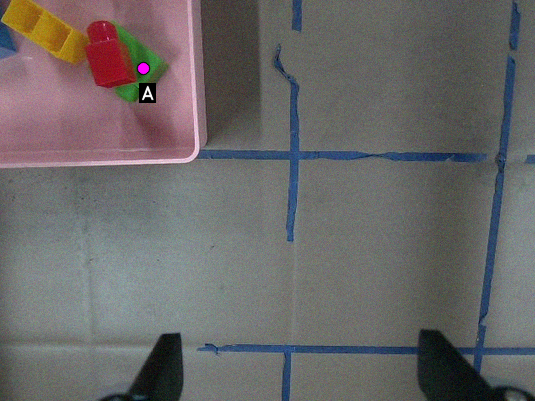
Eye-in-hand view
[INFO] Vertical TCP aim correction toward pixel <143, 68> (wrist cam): up
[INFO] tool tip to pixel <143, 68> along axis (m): 0.258
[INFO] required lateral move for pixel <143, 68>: left
